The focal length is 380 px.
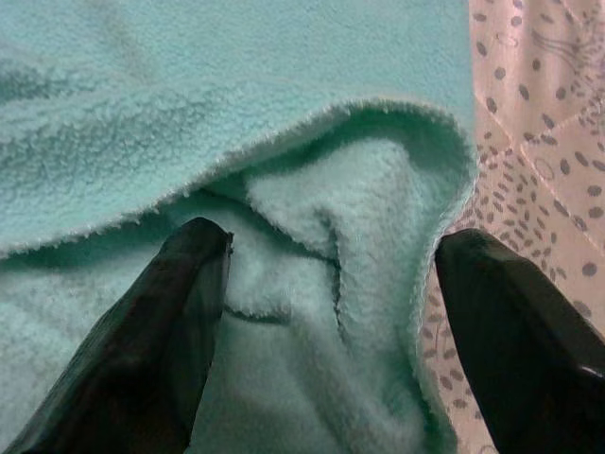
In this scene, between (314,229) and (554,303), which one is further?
(314,229)

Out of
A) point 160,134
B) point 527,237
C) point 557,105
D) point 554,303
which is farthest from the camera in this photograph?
point 557,105

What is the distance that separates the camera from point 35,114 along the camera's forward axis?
3.23 inches

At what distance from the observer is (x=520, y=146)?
0.176 meters

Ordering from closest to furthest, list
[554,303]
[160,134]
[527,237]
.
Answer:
[554,303] < [160,134] < [527,237]

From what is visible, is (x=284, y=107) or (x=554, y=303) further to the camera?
(x=284, y=107)

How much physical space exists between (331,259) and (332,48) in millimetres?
99

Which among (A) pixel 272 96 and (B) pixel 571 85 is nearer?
(A) pixel 272 96

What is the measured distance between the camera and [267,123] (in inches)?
3.49

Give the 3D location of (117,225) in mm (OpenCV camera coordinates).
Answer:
(-45, 0, 93)

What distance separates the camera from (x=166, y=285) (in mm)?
67

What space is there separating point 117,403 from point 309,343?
0.160ft

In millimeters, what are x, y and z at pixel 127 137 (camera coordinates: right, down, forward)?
(-40, -19, 86)

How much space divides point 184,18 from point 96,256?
9.5 centimetres

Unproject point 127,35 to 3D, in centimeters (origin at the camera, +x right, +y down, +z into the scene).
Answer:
(-6.1, -6.5, 13.2)

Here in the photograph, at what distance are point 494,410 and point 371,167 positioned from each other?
0.182ft

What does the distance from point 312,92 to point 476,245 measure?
0.050m

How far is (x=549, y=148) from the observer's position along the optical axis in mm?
181

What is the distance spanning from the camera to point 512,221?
0.159m

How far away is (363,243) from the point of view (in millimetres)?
89

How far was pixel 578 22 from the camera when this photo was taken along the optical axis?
0.219 m

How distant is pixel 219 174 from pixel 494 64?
0.540 feet

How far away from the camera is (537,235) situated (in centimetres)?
16.0
